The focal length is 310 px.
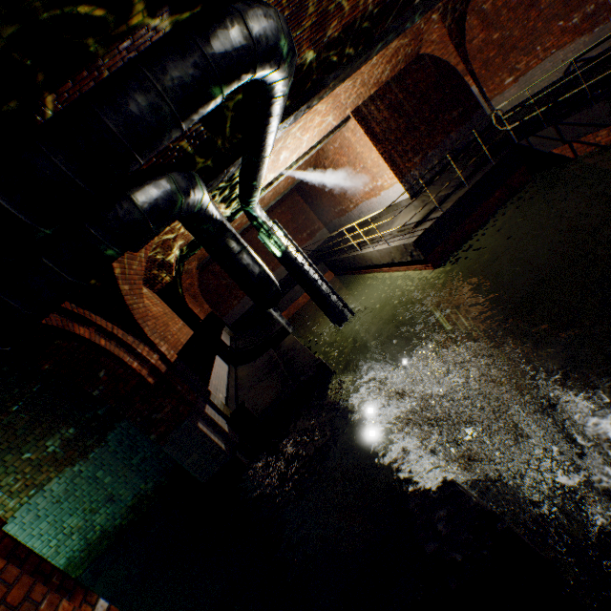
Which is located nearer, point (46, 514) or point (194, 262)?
point (46, 514)

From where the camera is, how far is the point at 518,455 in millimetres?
7578

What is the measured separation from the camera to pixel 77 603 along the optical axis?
6.49ft

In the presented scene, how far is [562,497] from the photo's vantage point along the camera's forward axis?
250 inches

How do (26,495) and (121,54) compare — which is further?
(26,495)

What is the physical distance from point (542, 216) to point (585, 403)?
253 inches

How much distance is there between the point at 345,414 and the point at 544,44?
42.7ft

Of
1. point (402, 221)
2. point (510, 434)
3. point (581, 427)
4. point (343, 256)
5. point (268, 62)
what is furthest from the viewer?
point (343, 256)

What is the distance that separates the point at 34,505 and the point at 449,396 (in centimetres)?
1108

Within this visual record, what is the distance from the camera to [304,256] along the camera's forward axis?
35.8ft

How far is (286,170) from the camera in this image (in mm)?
10828

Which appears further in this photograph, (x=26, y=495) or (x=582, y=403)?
(x=582, y=403)

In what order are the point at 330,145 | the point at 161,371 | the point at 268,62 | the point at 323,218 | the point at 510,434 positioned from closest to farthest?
the point at 268,62, the point at 161,371, the point at 510,434, the point at 330,145, the point at 323,218

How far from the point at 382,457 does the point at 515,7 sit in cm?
1376

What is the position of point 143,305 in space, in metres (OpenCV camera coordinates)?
(-3.22, 0.01, 6.08)

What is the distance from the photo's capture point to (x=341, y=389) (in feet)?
18.3

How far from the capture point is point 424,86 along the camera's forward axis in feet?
38.2

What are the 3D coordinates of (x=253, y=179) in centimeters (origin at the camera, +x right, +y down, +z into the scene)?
(-120, -291, 707)

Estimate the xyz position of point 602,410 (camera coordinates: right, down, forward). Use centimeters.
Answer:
(714, 253, 734)

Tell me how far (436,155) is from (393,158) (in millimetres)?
1873

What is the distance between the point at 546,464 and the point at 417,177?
32.8 ft

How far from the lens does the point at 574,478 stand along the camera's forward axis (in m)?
6.50

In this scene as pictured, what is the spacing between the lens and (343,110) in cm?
1051
